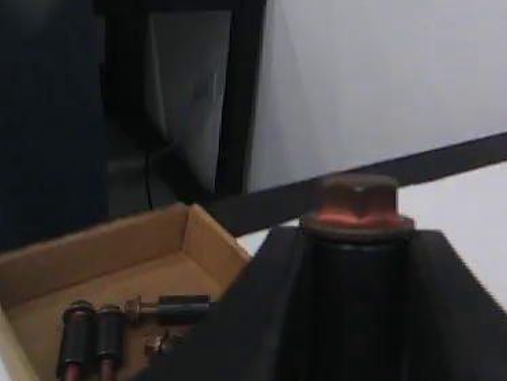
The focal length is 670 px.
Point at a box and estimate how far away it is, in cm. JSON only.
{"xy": [155, 253], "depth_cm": 51.9}
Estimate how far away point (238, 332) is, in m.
0.08
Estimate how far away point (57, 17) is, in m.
1.01
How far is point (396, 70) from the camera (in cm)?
114.9
